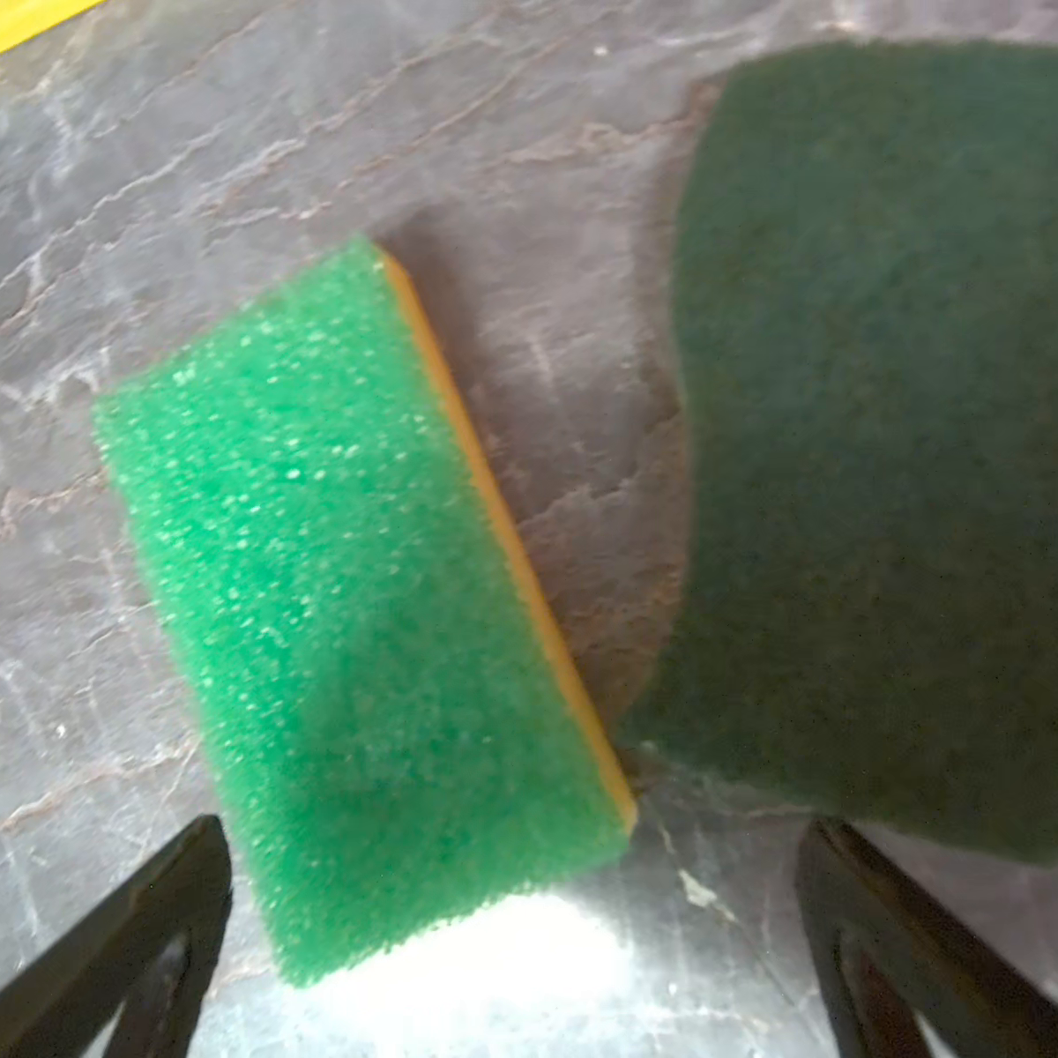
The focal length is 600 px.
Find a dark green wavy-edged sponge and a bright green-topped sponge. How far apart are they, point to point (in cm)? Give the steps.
Dark green wavy-edged sponge: pixel (924, 439), depth ≈ 10.8 cm
Bright green-topped sponge: pixel (355, 605), depth ≈ 10.7 cm
Difference in the image plane ≈ 10.7 cm
Depth difference = 10.8 − 10.7 = 0.1 cm
Total distance = √(difference in the image plane² + depth difference²) = √(10.7² + 0.1²) = 10.7 cm
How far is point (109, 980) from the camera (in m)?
0.07
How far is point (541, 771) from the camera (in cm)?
10.1
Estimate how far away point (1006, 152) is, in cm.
10.9
